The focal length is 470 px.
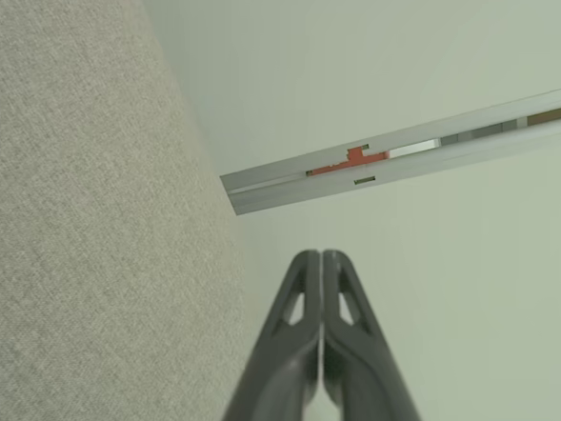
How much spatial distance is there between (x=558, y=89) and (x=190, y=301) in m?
0.630

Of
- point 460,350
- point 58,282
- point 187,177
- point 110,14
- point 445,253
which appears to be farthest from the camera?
point 460,350

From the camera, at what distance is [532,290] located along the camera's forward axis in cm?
81.5

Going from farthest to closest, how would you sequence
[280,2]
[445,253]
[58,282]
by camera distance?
[445,253], [280,2], [58,282]

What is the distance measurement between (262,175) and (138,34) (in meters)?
0.440

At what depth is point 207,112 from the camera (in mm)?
748

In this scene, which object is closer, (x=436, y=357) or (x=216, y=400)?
(x=216, y=400)

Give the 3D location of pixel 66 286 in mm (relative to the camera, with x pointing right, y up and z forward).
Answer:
(-101, -36, 221)

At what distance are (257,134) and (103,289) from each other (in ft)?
1.768

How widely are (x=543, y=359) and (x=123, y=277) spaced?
2.995 ft

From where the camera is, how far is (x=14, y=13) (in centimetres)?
23.6

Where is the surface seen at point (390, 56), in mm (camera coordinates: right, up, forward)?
(161, 223, 678)

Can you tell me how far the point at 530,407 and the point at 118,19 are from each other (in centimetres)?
105.0

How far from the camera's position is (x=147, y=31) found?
0.375 m

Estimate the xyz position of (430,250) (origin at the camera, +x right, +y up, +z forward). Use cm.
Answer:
(26.6, -7.1, 80.4)

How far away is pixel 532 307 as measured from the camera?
831mm

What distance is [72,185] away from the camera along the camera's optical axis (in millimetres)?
243

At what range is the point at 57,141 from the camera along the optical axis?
0.241 m

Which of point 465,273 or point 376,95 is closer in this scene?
point 376,95

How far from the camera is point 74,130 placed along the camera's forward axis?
0.256 m

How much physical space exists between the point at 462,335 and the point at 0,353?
0.859 metres

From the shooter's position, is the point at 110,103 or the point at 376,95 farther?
the point at 376,95

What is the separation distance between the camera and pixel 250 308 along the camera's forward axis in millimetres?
431
